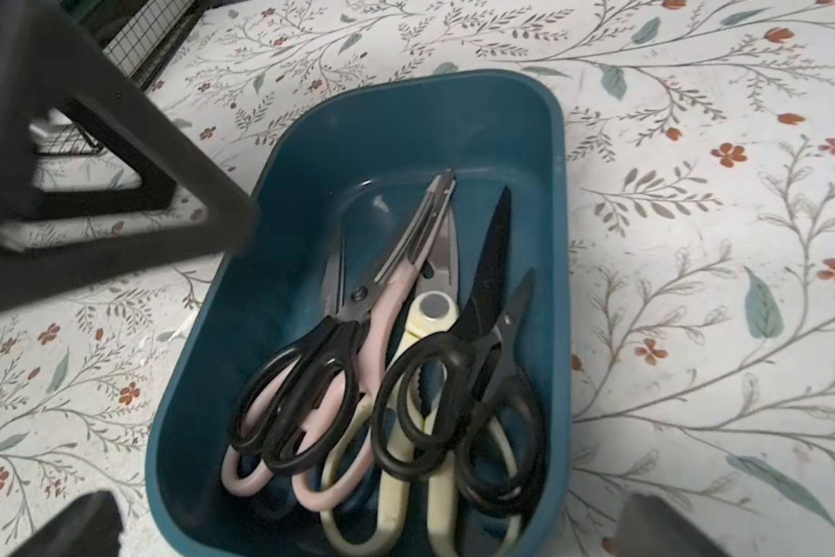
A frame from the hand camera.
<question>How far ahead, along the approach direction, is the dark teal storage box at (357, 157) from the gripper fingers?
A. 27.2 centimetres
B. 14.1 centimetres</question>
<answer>A. 27.2 centimetres</answer>
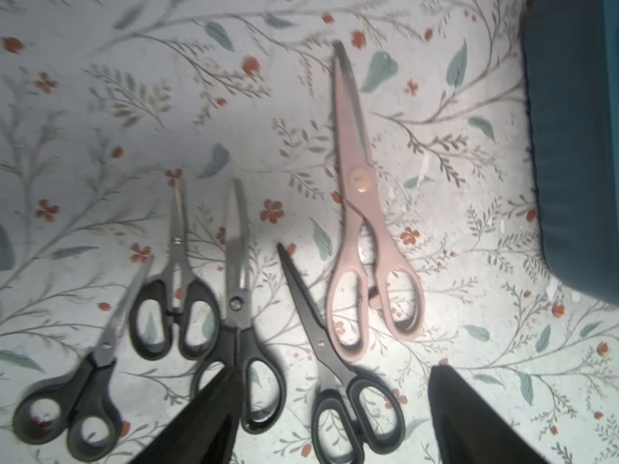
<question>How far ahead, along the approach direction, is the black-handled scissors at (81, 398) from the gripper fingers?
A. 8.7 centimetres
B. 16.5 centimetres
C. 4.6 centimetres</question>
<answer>C. 4.6 centimetres</answer>
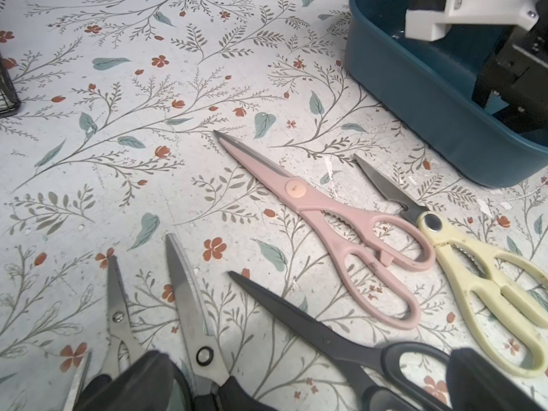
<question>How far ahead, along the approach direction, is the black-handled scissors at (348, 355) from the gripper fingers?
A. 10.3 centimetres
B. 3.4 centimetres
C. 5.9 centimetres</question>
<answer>C. 5.9 centimetres</answer>
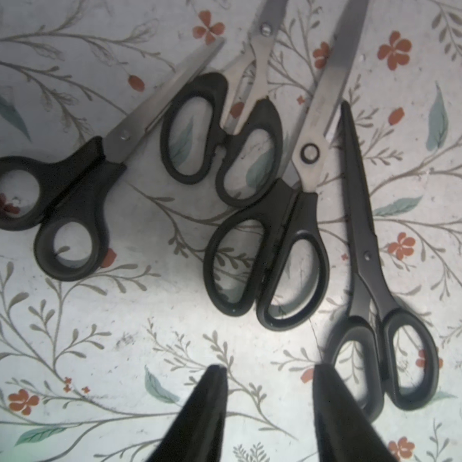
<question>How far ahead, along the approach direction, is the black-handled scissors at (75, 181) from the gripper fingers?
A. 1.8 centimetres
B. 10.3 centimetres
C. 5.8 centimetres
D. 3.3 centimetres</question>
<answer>C. 5.8 centimetres</answer>
